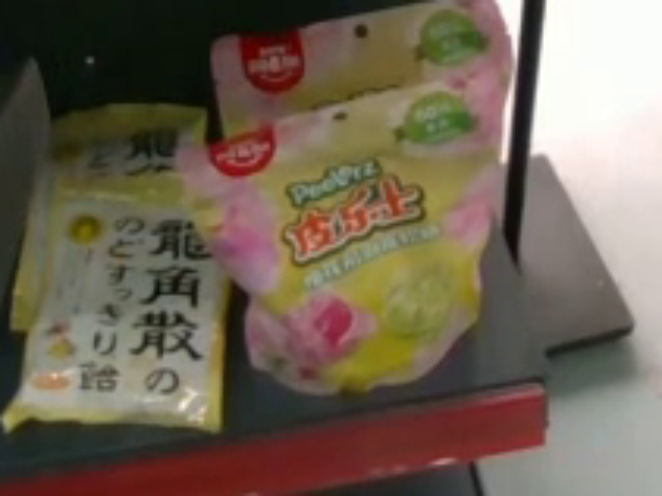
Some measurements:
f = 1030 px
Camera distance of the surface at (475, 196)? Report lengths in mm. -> Roughly 579 mm
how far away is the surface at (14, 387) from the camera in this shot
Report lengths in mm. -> Roughly 665 mm
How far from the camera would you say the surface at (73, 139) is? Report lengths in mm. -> Roughly 774 mm
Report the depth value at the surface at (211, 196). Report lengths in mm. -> Roughly 541 mm
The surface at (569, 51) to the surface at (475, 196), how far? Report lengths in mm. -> Roughly 1131 mm
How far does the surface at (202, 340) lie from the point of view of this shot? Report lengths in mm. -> Roughly 661 mm
